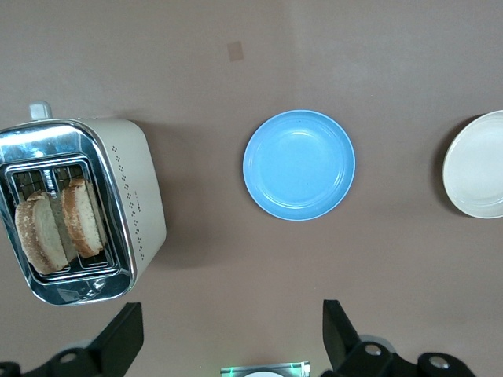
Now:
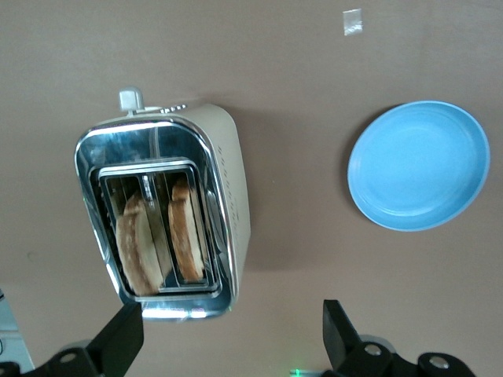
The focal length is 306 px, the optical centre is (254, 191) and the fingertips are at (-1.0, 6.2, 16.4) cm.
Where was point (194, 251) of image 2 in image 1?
[86, 229]
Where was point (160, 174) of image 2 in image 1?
[63, 169]
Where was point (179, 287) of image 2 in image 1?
[83, 270]
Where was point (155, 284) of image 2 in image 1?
[56, 263]
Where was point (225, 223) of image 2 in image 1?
[119, 207]
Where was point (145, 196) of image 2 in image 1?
[48, 187]
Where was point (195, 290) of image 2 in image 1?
[97, 271]
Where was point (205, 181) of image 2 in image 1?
[97, 171]
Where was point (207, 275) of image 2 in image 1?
[107, 257]
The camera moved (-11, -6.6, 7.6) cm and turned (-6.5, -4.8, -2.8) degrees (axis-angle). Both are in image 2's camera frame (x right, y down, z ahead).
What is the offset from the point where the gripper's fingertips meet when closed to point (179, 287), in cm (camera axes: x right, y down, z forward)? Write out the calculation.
Match in image 1: (83, 270)
Lens distortion: small
Corrected for the turn = (83, 270) rotated by (6.5, 4.8, 2.8) degrees = (116, 224)
Shift in x = 116 - 179 = -63 px
Pixels from centre = 116 - 254 = -138 px
Depth = (focal length × move right - pixels from centre × move ahead) / shift = (306 × (-11) - (-138) × 7.6) / (-63) = (-3366 - (-1048.8)) / (-63) = -2317.2 / (-63) = 36.8 cm
Right of the camera = (x - centre x) × depth / focal length = (179 - 254) × 36.8 / 306 = -9.0 cm
Down from the camera = (y - centre y) × depth / focal length = (287 - 191) × 36.8 / 306 = 11.5 cm
Offset = (right, down, depth) - fingertips = (-9.0, 11.5, 36.8) - (-1.0, 6.2, 16.4) = (-8.0, 5.3, 20.4) cm
Between the fingers? no
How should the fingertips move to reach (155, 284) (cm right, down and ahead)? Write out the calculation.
Match in image 1: (56, 263)
Lens distortion: small
Corrected for the turn = (56, 263) rotated by (6.5, 4.8, 2.8) degrees = (91, 216)
Shift in y = 216 - 284 = -68 px
Pixels from centre = 216 - 191 = 25 px
Depth = (focal length × move down - pixels from centre × move ahead) / shift = (306 × (-6.6) - 25 × 7.6) / (-68) = (-2019.6 - 190) / (-68) = -2209.6 / (-68) = 32.5 cm
Right of the camera = (x - centre x) × depth / focal length = (155 - 254) × 32.5 / 306 = -10.5 cm
Down from the camera = (y - centre y) × depth / focal length = (284 - 191) × 32.5 / 306 = 9.9 cm
Offset = (right, down, depth) - fingertips = (-10.5, 9.9, 32.5) - (-1.0, 6.2, 16.4) = (-9.5, 3.7, 16.1) cm
Between the fingers? no
